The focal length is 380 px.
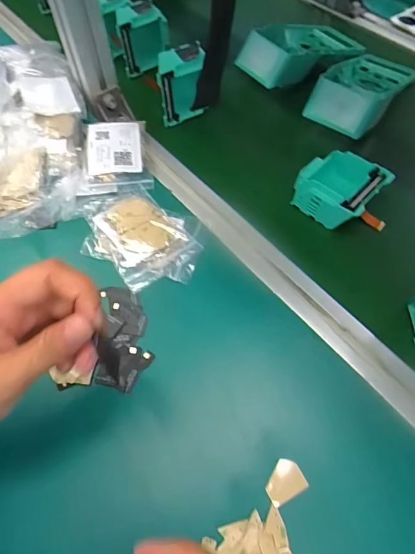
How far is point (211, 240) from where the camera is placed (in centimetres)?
38.9

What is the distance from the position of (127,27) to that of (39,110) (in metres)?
0.17

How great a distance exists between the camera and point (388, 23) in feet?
1.95

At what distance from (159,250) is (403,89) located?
0.42 meters

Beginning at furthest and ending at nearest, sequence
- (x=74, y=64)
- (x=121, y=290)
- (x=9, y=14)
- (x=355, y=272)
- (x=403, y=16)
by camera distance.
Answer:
(x=9, y=14)
(x=403, y=16)
(x=74, y=64)
(x=355, y=272)
(x=121, y=290)

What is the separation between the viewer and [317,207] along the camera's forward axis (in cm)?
39.2

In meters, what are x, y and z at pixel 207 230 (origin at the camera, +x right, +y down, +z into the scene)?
(0.000, -0.049, 0.397)

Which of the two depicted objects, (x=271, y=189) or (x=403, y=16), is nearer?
(x=271, y=189)

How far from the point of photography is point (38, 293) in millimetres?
207

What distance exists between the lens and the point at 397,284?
0.38 m

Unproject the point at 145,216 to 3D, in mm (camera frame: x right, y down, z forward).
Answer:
(-62, -61, 378)

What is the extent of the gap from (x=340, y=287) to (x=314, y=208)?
3.52 inches

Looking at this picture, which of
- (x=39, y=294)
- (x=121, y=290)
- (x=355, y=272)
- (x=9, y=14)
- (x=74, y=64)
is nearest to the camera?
(x=39, y=294)

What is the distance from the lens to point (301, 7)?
65.2 centimetres

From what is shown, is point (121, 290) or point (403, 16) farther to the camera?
point (403, 16)

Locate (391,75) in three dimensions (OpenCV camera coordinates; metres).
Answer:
(0.249, -0.272, 0.509)

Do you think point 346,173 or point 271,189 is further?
point 271,189

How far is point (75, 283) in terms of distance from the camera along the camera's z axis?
209 mm

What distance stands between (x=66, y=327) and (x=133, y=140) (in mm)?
296

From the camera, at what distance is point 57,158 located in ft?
1.42

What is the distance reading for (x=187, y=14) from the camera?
2.187ft

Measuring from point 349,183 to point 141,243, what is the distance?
0.759 ft

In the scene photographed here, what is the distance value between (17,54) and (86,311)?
43.9 cm
